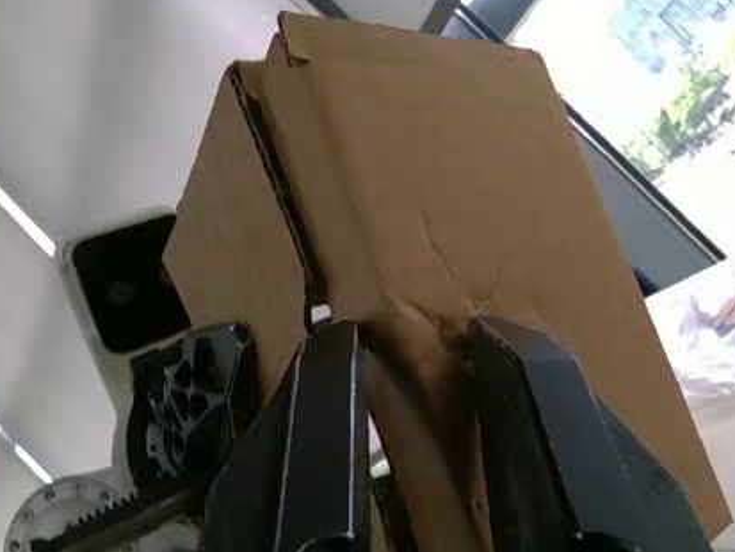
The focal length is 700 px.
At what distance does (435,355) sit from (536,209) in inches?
1.61

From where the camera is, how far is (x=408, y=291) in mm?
103

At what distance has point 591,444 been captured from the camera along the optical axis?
0.07 m

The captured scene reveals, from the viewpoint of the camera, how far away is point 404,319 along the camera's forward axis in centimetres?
10.1

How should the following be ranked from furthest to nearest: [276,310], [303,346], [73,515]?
[73,515] → [276,310] → [303,346]

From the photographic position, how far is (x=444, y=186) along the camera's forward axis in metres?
0.12

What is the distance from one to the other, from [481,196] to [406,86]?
2.2 centimetres

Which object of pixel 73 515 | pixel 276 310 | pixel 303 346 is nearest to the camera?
pixel 303 346

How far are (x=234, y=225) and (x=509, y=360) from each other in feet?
0.23

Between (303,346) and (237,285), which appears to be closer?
(303,346)

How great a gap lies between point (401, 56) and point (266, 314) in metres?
0.05

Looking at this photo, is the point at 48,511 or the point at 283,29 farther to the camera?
the point at 48,511

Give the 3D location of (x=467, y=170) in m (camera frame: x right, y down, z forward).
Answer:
(0.017, -0.018, 0.120)

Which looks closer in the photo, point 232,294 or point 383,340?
point 383,340

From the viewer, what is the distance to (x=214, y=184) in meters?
0.14

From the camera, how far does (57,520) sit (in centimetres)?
26.1

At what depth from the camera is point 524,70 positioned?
0.489 feet

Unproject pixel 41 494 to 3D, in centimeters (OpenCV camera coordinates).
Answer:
(-12.4, 8.3, 26.8)

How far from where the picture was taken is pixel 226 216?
0.446 ft

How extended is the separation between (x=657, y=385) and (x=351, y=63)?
8.2 cm

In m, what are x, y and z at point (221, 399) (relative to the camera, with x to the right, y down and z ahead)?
(-0.034, 0.029, 0.163)

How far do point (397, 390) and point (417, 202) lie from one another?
0.098 feet

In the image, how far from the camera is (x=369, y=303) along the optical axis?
104mm
